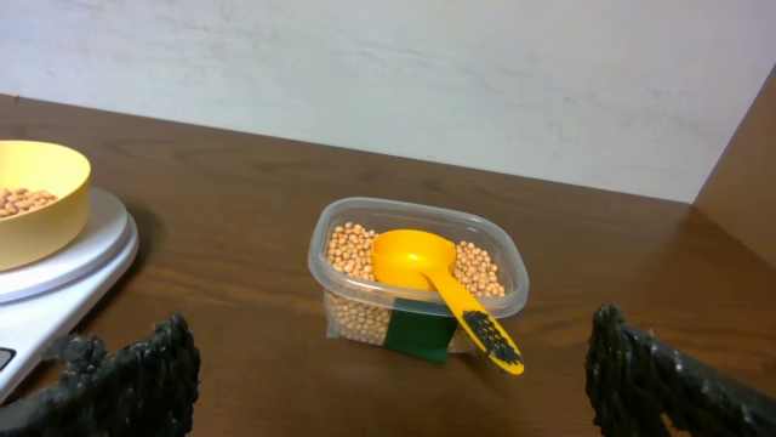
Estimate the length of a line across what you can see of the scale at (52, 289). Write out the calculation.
True size ≈ 5.1 cm
Opposite edges: (23, 266), (79, 320)
Apparent size = √((79 − 23)² + (320 − 266)²) = 78 px
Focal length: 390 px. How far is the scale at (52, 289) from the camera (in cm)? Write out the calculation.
Distance = focal length × true size / apparent size = 390 × 5.1 / 78 = 25.5 cm
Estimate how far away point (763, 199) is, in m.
0.57
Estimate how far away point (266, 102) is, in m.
0.58
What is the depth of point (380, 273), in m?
0.29
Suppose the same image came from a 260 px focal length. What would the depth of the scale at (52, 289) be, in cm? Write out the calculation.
Distance = focal length × true size / apparent size = 260 × 5.1 / 78 = 17.0 cm
